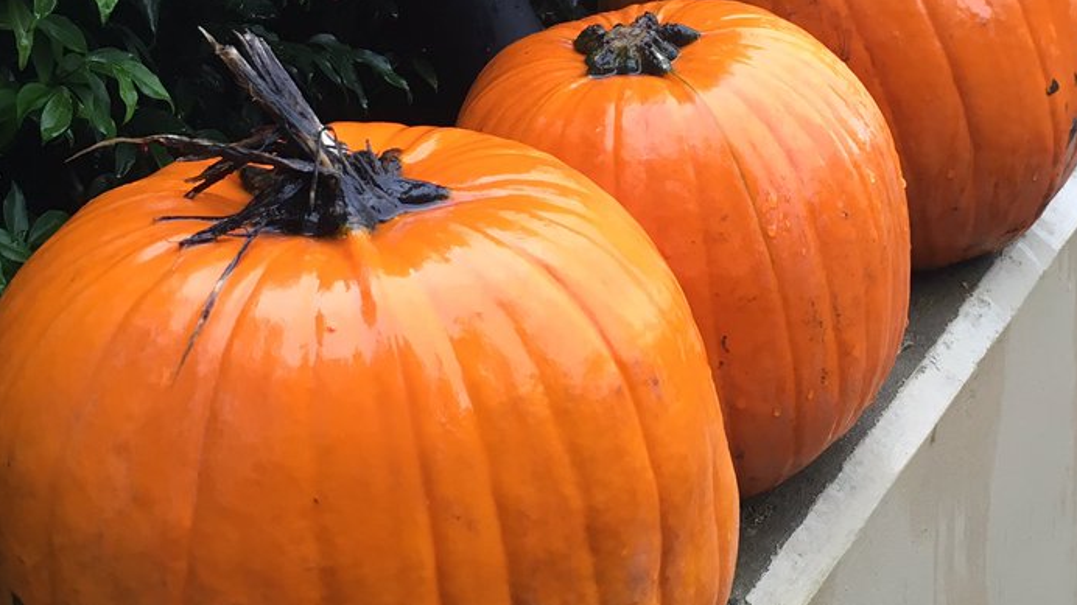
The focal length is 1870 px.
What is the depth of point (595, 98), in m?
1.060
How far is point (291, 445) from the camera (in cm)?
79.1
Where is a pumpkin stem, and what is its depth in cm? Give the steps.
Location: (293, 164)
Opposite edges: (148, 137), (413, 212)
Span in pixels = √((413 − 148)² + (212 − 137)²) = 275 px
Real span ≈ 12.6 cm
Depth = focal length × real span ÷ span in pixels = 1870 × 12.6 ÷ 275 = 85.7 cm
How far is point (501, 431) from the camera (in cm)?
82.0
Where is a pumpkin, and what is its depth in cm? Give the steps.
Location: (736, 199)
Opposite edges: (606, 16), (870, 400)
Span in pixels = √((870 − 606)² + (400 − 16)²) = 466 px
Real span ≈ 26.5 cm
Depth = focal length × real span ÷ span in pixels = 1870 × 26.5 ÷ 466 = 106.3 cm
